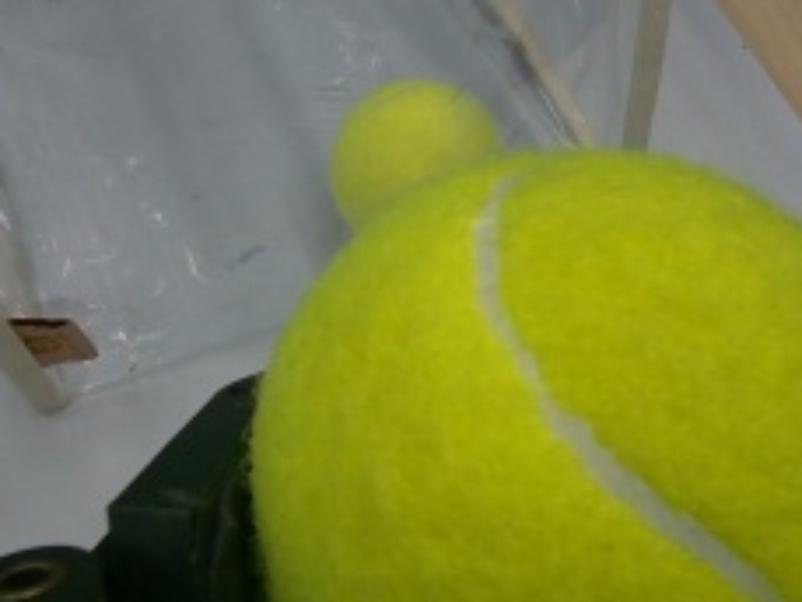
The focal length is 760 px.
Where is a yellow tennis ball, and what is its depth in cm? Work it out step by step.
Pixel: (418, 131)
Edge pixels: (330, 177), (474, 98)
Apparent size = √((474 − 330)² + (177 − 98)²) = 164 px
Real size ≈ 5.9 cm
Depth = focal length × real size / apparent size = 760 × 5.9 / 164 = 27.3 cm
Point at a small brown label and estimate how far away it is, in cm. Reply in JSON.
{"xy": [54, 337], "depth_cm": 23.9}
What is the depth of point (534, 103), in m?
0.354
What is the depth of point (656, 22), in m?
0.260
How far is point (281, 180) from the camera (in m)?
0.324
